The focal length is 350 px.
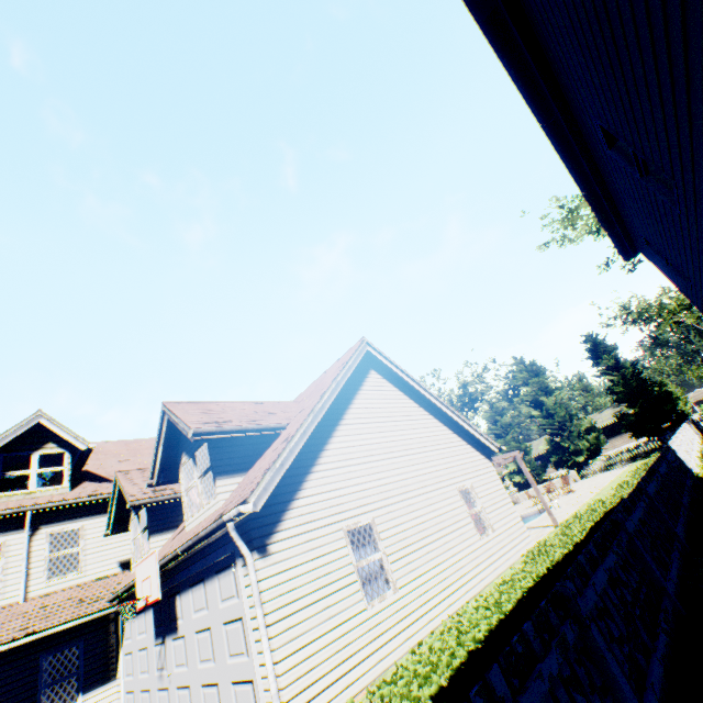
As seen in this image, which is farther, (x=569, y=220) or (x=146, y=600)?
(x=569, y=220)

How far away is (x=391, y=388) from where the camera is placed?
1215 centimetres

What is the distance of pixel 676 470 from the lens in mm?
10344

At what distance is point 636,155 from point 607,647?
5.83 m

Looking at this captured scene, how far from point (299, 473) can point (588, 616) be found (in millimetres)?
5779

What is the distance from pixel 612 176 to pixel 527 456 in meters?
37.5

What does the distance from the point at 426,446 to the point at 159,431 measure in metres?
7.94

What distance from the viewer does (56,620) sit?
1029 centimetres

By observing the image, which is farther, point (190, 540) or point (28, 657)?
point (28, 657)

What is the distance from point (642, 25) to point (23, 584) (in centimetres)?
1780

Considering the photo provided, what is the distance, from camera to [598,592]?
3.48 metres

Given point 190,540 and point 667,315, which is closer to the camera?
point 190,540

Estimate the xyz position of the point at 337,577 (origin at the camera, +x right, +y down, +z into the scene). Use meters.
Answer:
(-0.27, 4.51, 7.02)

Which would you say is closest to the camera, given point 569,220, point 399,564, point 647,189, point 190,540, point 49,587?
point 647,189

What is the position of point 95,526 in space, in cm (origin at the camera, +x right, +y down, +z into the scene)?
(-943, 644, 1292)

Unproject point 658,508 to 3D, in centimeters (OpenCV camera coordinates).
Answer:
(579, 295, 663)

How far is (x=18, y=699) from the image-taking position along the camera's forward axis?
32.1 ft

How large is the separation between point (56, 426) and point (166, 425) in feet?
26.0

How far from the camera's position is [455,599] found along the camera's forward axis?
8609 millimetres

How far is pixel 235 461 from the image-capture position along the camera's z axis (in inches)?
339

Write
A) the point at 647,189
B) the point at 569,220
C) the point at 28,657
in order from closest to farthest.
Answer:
the point at 647,189
the point at 28,657
the point at 569,220

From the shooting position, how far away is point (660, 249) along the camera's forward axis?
808 cm

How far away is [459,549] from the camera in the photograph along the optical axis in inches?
382
